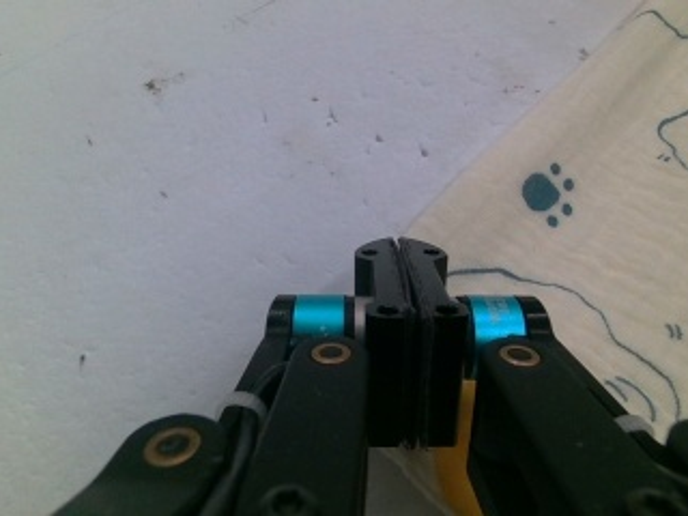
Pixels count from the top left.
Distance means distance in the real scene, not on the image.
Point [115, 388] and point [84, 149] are 73 mm apart.
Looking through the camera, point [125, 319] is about 111 mm away.
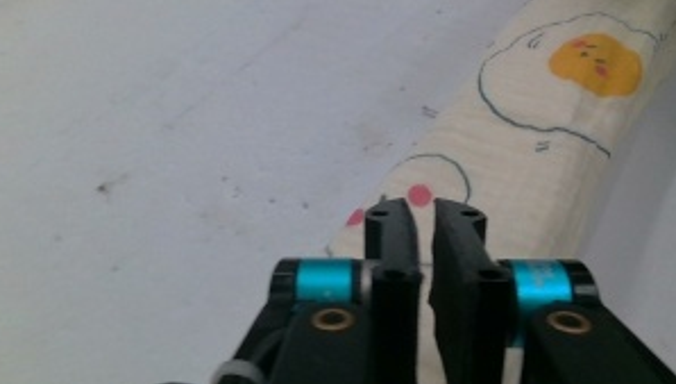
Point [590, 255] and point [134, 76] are 234 mm apart.
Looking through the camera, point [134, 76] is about 267 mm away.
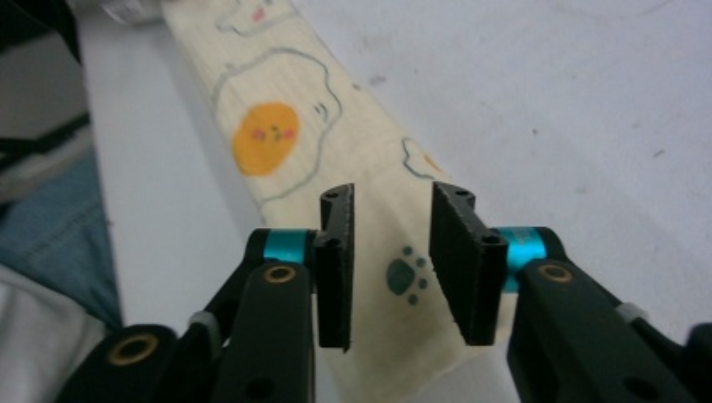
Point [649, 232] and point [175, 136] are 229 mm apart.
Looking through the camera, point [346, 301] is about 75 mm away.
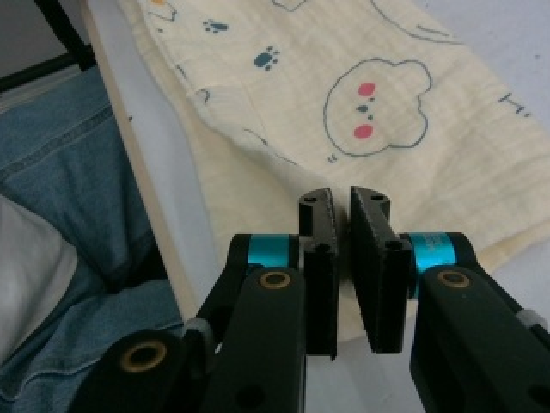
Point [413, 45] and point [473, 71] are 35 mm apart.
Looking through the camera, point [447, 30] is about 191 mm away.
